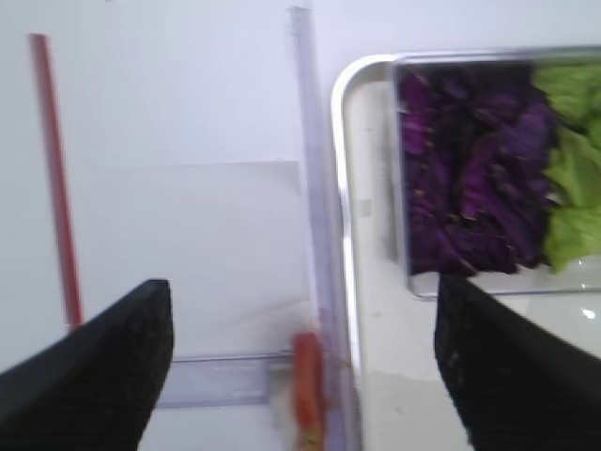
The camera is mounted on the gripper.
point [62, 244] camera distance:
30.4 centimetres
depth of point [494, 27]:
29.3 centimetres
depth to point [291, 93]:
29.6 centimetres
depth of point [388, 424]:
31.6 centimetres
